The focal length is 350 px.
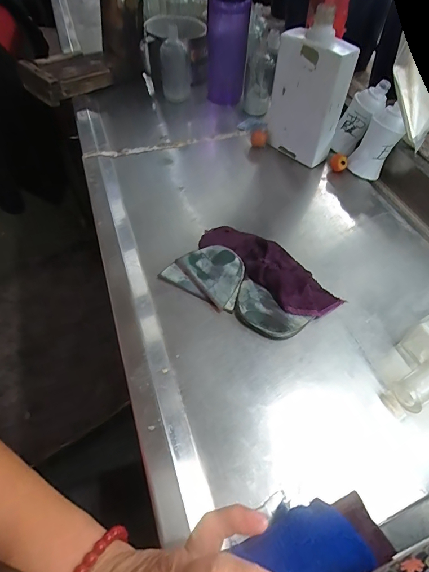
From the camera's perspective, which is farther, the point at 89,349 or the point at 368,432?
the point at 89,349

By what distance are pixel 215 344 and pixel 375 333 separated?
0.586ft

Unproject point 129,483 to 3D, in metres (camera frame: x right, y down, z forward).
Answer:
(-0.100, 0.234, 0.436)

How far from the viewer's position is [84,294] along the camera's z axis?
43.89 inches

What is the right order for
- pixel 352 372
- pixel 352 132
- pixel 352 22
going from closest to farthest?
pixel 352 372 → pixel 352 132 → pixel 352 22

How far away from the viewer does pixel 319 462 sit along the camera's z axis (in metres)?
0.310

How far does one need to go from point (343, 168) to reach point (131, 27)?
1.640 feet

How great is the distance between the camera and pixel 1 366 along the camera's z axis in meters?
0.976

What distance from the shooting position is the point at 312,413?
33.3cm

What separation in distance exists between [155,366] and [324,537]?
0.192 meters

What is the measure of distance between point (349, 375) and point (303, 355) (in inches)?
1.94

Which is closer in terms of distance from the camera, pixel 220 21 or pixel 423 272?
pixel 423 272

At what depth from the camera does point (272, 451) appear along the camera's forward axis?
31.1cm

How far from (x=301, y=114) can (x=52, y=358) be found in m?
0.868

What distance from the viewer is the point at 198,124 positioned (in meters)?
0.680

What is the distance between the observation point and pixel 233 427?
0.324 meters

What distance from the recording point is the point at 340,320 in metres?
0.392

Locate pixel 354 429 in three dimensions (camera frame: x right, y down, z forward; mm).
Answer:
(131, 133, 330)

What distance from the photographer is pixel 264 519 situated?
0.213 m

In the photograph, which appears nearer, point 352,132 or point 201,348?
point 201,348

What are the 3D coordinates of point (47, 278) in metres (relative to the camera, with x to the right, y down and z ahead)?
(-0.542, -0.027, 1.153)

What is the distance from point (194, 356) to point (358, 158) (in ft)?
1.365

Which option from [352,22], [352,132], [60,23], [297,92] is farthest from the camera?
[60,23]
